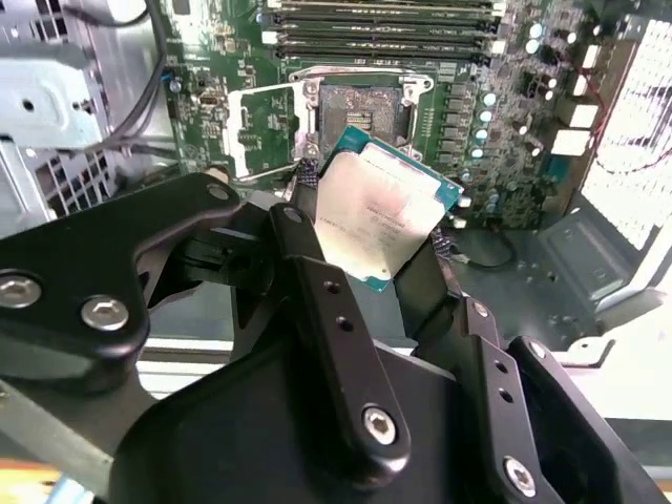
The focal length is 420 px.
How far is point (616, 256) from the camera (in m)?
0.252
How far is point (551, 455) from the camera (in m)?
0.092
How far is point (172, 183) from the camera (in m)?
0.097
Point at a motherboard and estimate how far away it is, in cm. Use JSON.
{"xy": [456, 81], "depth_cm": 29.4}
